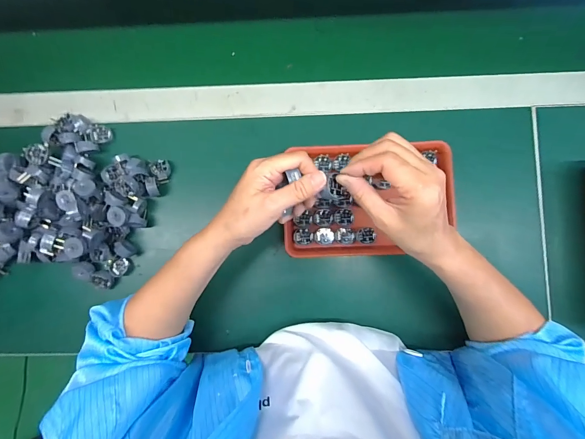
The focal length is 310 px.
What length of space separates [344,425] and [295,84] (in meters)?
0.435

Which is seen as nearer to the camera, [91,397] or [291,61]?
[91,397]

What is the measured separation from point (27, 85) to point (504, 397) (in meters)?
0.793

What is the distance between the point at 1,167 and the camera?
1.406 ft

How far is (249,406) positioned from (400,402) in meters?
0.134

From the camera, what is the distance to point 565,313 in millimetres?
449

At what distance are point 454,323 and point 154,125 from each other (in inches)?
20.28

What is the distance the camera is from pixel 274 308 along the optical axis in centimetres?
44.5

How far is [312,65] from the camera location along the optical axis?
634 mm

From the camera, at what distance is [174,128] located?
1.580 ft

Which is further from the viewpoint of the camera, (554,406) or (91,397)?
(91,397)

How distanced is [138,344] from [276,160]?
243 mm

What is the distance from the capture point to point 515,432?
0.234m

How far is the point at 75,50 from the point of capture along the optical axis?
53.4 centimetres

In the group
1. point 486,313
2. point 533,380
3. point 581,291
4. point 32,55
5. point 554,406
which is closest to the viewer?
point 554,406

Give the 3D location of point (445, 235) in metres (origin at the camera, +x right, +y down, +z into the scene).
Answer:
(0.144, 0.015, 0.293)

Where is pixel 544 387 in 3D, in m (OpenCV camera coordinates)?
(0.216, 0.144, 0.268)

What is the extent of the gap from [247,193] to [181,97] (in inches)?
10.83

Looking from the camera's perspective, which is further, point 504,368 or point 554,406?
point 504,368

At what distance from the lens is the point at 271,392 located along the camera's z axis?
0.324m

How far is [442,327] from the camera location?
41.7cm

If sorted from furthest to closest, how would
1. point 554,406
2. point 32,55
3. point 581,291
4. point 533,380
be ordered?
point 32,55, point 581,291, point 533,380, point 554,406

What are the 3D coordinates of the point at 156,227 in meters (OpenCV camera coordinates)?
(-0.209, 0.013, 0.476)
